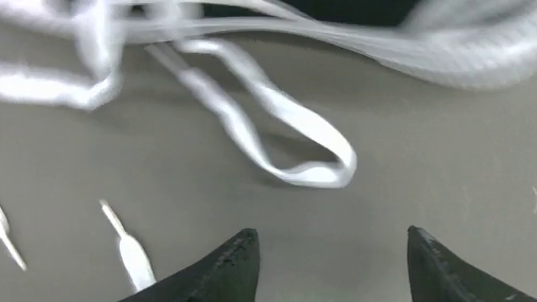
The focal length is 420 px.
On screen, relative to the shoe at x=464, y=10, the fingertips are lower.
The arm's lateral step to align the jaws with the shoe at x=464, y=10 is 38 millimetres right.
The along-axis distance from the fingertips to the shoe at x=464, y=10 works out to 37 millimetres.
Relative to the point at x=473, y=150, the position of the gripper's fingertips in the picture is lower.
